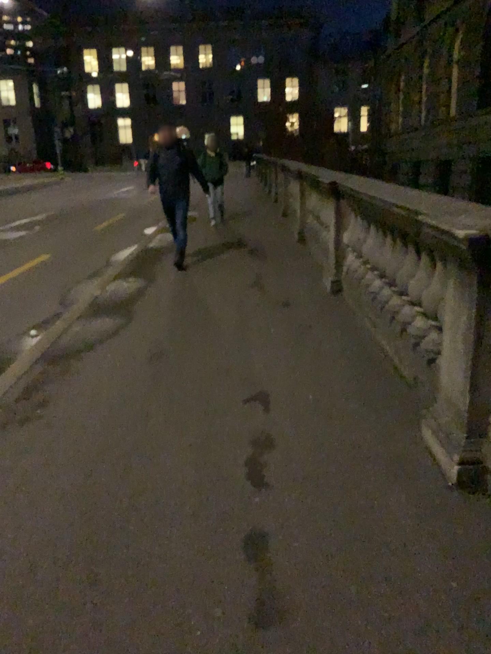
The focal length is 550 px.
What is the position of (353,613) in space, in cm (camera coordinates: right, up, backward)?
(34, -92, -172)

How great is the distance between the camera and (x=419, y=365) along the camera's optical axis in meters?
3.17

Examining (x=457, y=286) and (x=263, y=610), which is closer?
(x=263, y=610)

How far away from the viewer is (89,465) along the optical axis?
269 centimetres

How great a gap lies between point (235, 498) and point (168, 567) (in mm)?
454

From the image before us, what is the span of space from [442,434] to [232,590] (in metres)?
1.08

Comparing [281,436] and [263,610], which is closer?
[263,610]

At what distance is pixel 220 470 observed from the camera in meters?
2.57

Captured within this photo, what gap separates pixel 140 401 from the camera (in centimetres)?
335

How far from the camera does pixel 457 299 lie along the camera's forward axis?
2.28 meters

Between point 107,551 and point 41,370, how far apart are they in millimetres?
2176

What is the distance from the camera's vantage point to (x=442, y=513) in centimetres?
212

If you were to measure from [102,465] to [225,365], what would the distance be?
1.32m

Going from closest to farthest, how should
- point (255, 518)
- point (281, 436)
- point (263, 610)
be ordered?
point (263, 610)
point (255, 518)
point (281, 436)

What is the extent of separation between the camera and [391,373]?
3389 mm

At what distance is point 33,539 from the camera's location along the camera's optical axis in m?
2.19

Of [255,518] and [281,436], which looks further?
[281,436]

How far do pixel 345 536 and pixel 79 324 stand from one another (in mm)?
3565

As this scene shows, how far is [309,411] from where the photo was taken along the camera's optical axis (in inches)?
120

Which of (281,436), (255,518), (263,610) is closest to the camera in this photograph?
(263,610)

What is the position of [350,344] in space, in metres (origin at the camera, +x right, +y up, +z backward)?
(0.76, -0.18, -3.95)

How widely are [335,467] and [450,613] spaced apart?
2.85ft

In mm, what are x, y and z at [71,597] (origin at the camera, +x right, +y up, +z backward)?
(-594, -957, -1885)
